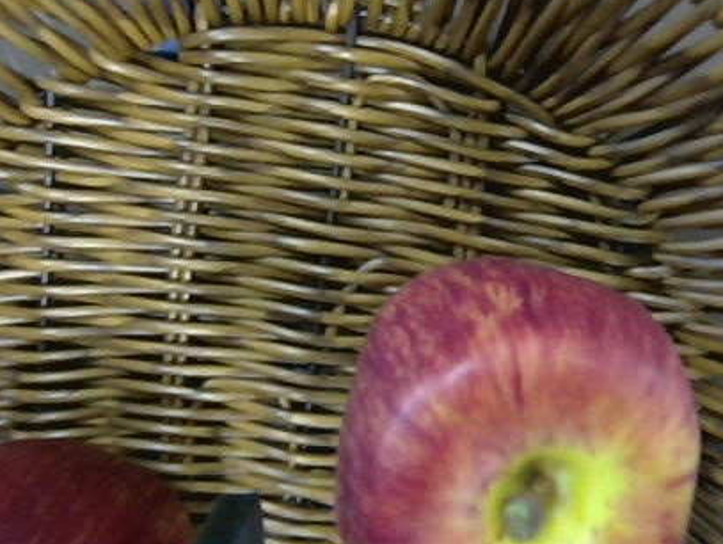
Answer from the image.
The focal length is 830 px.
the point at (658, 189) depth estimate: 194 mm
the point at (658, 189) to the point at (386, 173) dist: 66 mm
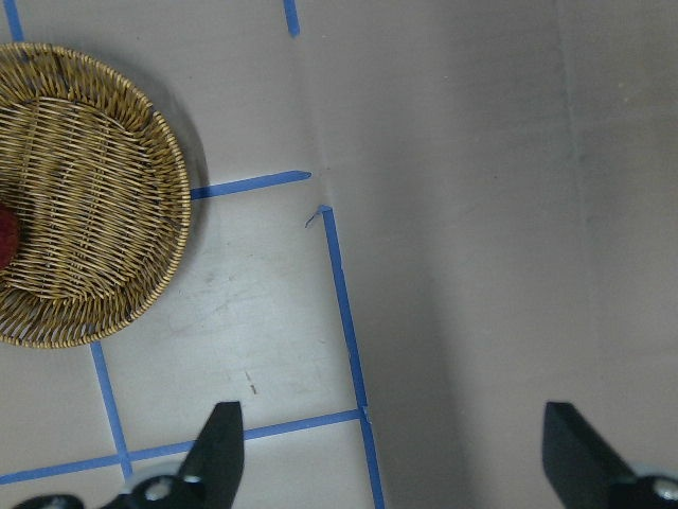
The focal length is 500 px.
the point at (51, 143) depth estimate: 426 mm
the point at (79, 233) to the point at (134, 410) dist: 175 mm
